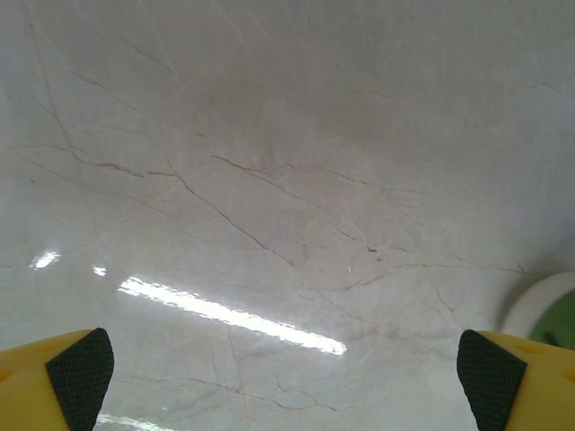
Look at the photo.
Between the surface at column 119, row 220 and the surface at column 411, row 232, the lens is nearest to the surface at column 119, row 220.
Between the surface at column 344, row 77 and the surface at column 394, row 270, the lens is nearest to the surface at column 344, row 77.
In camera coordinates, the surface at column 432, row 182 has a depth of 14.9 cm.
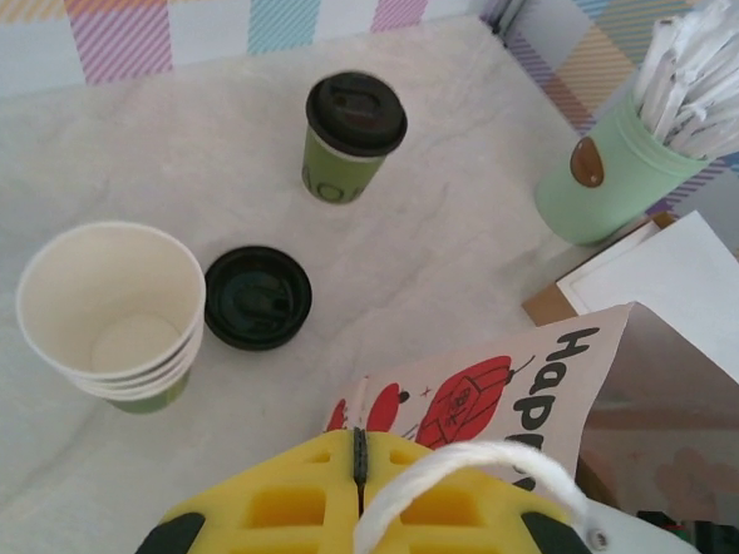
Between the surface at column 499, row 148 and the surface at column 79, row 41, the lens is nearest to the surface at column 79, row 41.
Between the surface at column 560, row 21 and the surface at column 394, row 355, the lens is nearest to the surface at column 394, row 355.
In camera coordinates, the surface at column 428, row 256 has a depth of 51.1 cm.
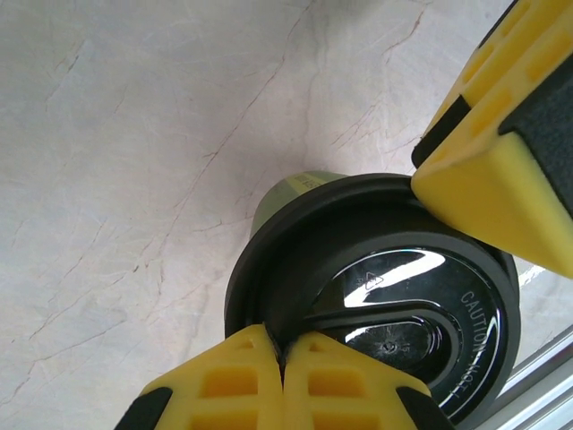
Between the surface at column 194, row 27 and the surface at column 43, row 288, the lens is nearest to the surface at column 194, row 27.
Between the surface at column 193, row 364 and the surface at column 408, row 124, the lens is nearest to the surface at column 193, row 364.
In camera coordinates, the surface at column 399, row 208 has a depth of 9.0 cm.
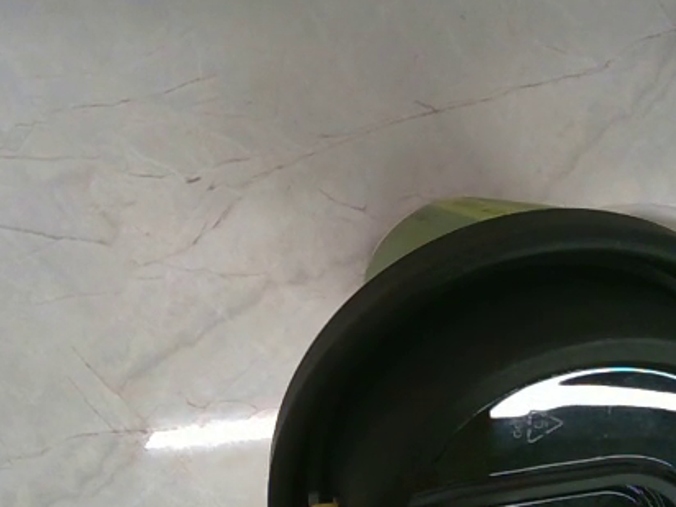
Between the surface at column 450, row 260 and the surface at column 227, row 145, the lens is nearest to the surface at column 450, row 260.
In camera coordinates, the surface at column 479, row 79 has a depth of 21.3 cm.
